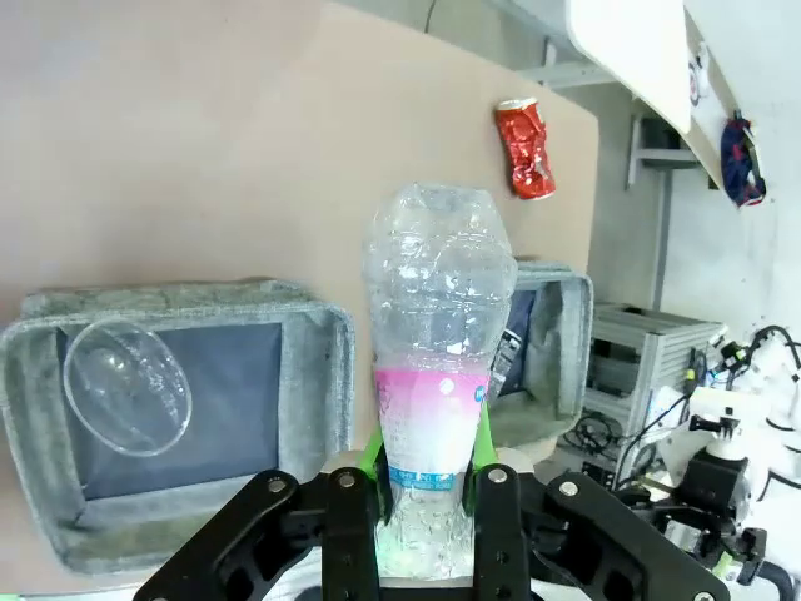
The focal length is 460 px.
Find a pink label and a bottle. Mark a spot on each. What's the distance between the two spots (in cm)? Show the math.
Pink label: pixel (429, 410), depth ≈ 11.0 cm
Bottle: pixel (441, 268), depth ≈ 11.1 cm
Difference in the image plane ≈ 3.5 cm
Depth difference = 11.1 - 11.0 = 0.1 cm
Distance = sqrt(difference in the image plane^2 + depth difference^2) = sqrt(3.5^2 + 0.1^2) = 3.5 cm
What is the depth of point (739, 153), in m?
1.689
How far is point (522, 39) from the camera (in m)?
1.787
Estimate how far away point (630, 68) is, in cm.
73.3
